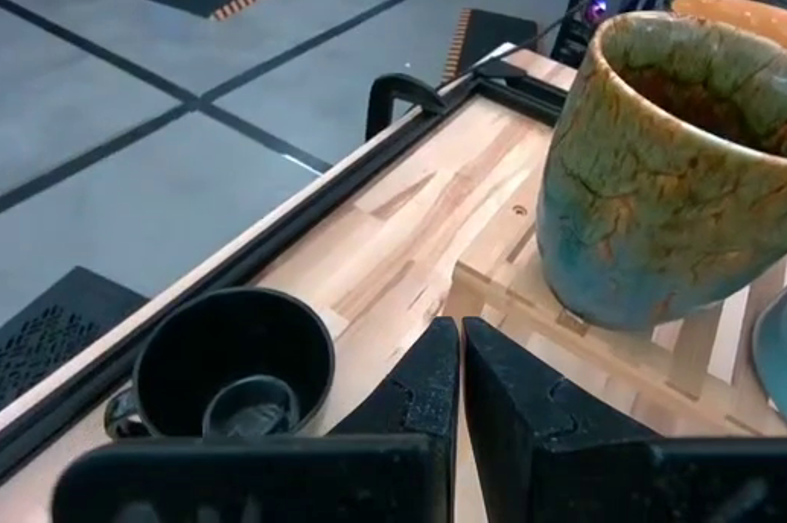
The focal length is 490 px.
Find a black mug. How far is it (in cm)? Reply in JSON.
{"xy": [235, 364], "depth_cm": 35.2}
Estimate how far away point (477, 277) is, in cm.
25.0
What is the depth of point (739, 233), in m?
0.156
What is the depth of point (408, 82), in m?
0.617
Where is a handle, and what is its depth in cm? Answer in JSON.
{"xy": [124, 426], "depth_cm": 29.0}
